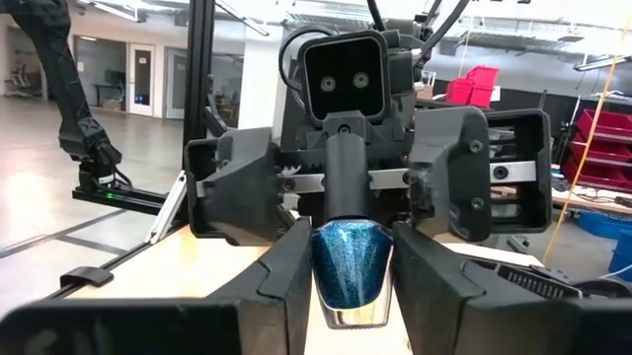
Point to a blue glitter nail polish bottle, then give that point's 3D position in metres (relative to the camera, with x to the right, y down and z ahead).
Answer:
(352, 265), at (0.009, 0.025, 0.091)

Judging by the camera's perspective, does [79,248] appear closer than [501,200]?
No

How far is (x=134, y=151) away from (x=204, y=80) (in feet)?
12.323

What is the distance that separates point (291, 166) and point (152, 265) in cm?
41.6

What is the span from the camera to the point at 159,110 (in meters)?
5.013

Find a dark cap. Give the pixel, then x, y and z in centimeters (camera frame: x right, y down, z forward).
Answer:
(345,177), at (0.9, -0.1, 10.9)

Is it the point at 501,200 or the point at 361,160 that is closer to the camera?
the point at 361,160

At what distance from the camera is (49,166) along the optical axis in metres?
3.590

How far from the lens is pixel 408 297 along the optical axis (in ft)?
0.278

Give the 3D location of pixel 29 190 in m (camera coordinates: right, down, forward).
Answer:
(-2.739, 0.106, 2.990)

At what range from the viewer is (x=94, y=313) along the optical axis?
3.5cm

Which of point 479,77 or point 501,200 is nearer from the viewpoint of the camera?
point 501,200

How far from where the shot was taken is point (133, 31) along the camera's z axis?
4.634 metres

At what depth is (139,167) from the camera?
3.447m

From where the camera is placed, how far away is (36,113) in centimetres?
494.5

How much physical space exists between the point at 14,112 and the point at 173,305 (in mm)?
6818

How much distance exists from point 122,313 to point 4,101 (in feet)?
21.717

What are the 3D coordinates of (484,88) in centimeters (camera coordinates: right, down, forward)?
(104.4, -57.7, 200.4)

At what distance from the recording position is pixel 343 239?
0.094 metres
